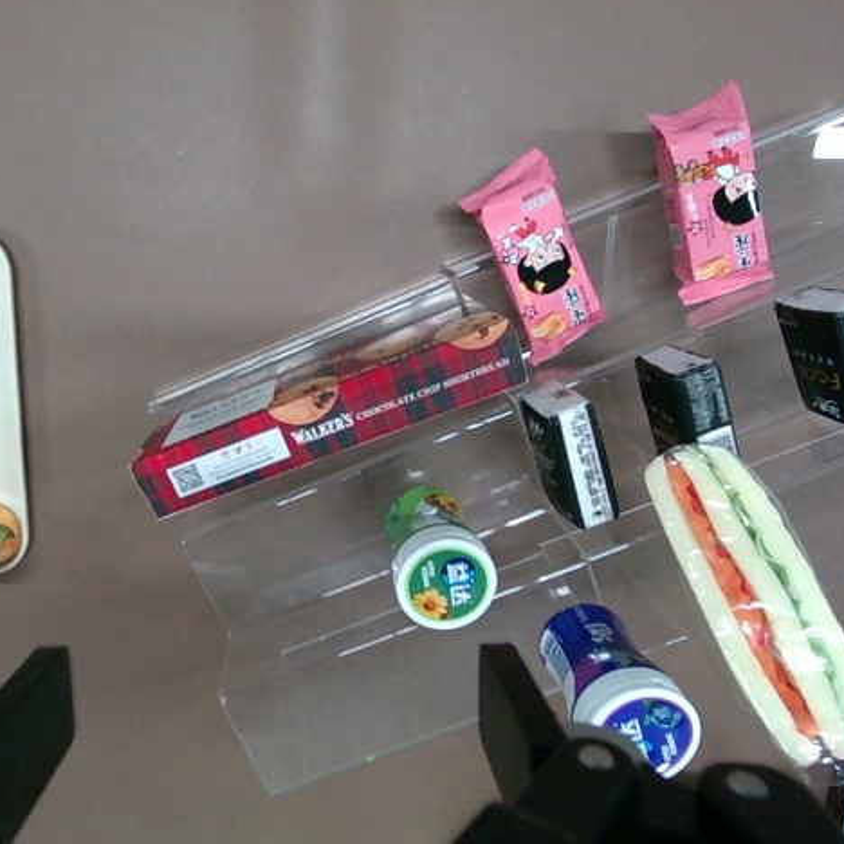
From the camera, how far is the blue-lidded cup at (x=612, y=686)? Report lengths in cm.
32.5 cm
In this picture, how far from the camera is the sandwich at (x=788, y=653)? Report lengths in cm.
31.5 cm
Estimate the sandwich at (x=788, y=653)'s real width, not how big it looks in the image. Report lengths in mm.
52 mm
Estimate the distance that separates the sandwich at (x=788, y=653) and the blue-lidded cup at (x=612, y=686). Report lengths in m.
0.080 m
